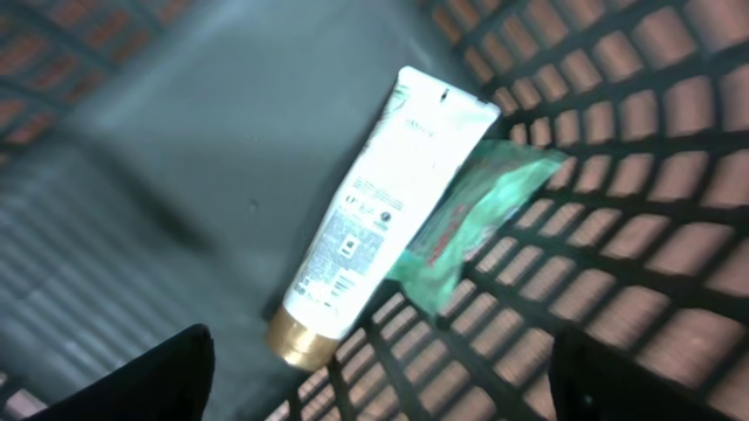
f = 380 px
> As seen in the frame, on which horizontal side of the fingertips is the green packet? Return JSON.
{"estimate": "right"}
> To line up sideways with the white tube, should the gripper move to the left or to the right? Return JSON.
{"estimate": "right"}
